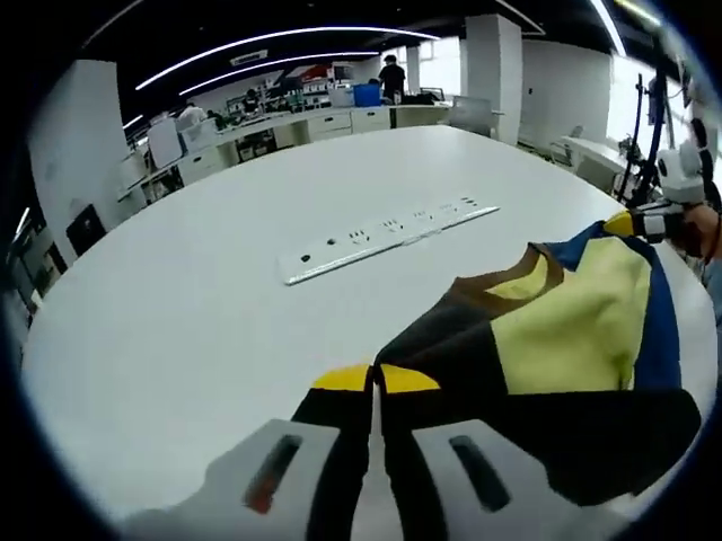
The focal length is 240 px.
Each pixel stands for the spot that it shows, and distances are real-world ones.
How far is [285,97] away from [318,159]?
5254 millimetres

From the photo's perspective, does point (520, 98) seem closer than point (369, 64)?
Yes

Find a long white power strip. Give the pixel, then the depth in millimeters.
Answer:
(384, 234), 261 millimeters

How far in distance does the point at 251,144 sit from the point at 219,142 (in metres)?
2.623

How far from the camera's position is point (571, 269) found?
19.1cm

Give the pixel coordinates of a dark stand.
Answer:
[654, 124]

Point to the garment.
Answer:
(575, 327)

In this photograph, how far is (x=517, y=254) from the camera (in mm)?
225

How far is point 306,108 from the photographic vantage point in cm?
421.6

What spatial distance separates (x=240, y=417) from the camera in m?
0.120

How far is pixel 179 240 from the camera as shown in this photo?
0.303m

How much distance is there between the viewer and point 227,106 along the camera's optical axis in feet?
13.227

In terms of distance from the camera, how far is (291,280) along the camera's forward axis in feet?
0.713

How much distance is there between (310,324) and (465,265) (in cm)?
15.1

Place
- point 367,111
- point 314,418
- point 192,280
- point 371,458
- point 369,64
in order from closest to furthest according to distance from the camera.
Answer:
1. point 314,418
2. point 371,458
3. point 192,280
4. point 367,111
5. point 369,64

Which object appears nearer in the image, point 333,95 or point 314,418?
point 314,418

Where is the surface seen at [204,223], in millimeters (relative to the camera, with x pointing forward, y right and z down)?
(335, -290, -73)

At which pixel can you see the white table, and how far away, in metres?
[169,304], 0.198 metres

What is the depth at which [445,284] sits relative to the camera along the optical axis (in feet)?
0.660

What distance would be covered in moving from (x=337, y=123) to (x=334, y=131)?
7.8cm

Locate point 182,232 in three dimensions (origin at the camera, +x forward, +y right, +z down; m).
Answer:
(0.325, -0.341, -0.060)
